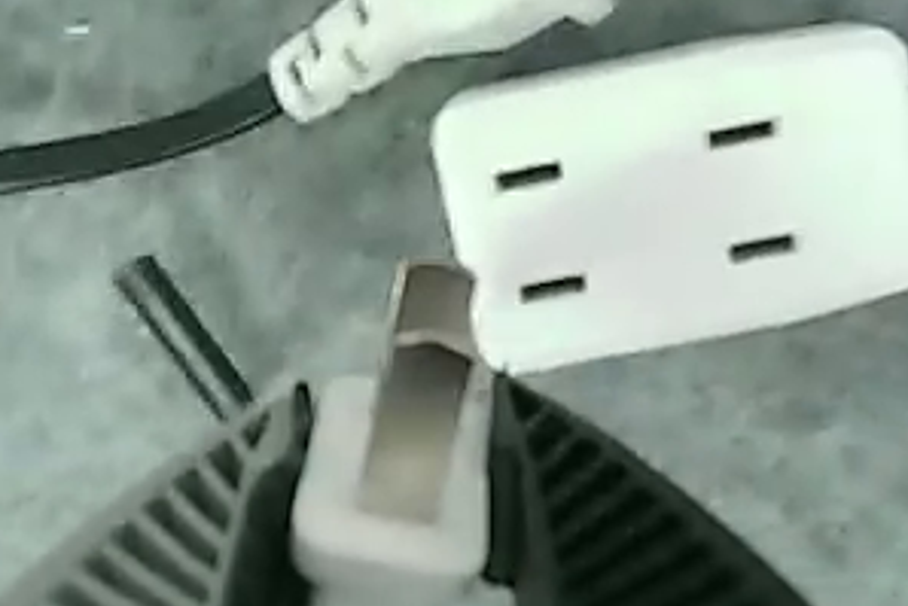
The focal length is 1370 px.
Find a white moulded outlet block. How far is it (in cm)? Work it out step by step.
Pixel: (690, 193)
Edges: (689, 44), (747, 330)
Size in the image = √((747 - 689)² + (330 - 44)²) = 292 px
True size ≈ 3.1 cm
Depth = focal length × true size / size in the image = 1370 × 3.1 / 292 = 14.5 cm
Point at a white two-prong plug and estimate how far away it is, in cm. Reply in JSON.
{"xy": [385, 485], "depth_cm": 10.9}
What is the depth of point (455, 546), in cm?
10.9
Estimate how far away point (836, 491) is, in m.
0.169
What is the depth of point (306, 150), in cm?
16.8
